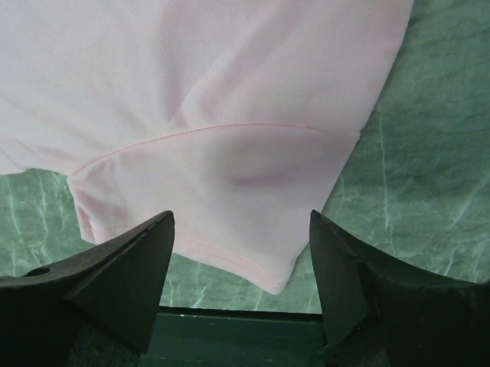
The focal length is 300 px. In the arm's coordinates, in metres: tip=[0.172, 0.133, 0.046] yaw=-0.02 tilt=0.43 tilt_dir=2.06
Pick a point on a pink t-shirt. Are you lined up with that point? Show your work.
Pink t-shirt: pixel (218, 112)
Going straight down, the gripper lands at: (256, 183)
Gap right in the picture ≈ -0.022 m
Gap up in the picture ≈ 0.042 m
Picture right, in the arm's axes = (cos(yaw), sin(yaw)) = (cos(-0.02), sin(-0.02)) = (1.000, -0.020)
Picture up, in the arm's axes = (-sin(yaw), cos(yaw)) = (0.020, 1.000)
Move = gap right × picture right + gap up × picture up = -0.022 × (1.000, -0.020) + 0.042 × (0.020, 1.000) = (-0.021, 0.042) m
Goal = tip + move = (0.172, 0.133) + (-0.021, 0.042) = (0.151, 0.175) m
Distance to move = √((-0.021)² + 0.042²) = 0.047 m
Lined up (within 0.02 m)? 0.047 ≥ 0.02, so no
